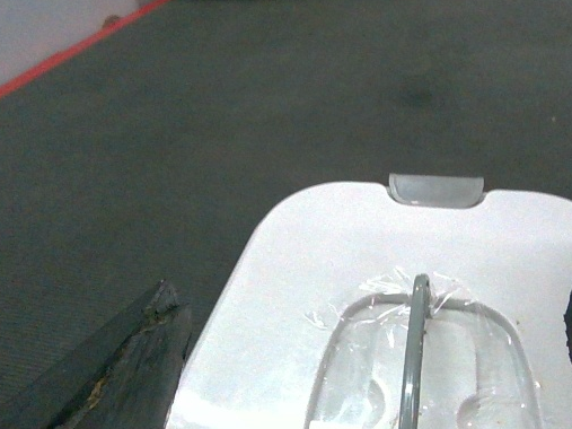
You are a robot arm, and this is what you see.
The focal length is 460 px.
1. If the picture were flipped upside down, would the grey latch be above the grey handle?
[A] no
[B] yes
A
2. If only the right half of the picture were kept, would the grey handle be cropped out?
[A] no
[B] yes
A
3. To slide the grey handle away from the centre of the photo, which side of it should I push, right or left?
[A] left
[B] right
A
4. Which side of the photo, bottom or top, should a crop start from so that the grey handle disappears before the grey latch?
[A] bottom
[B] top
A
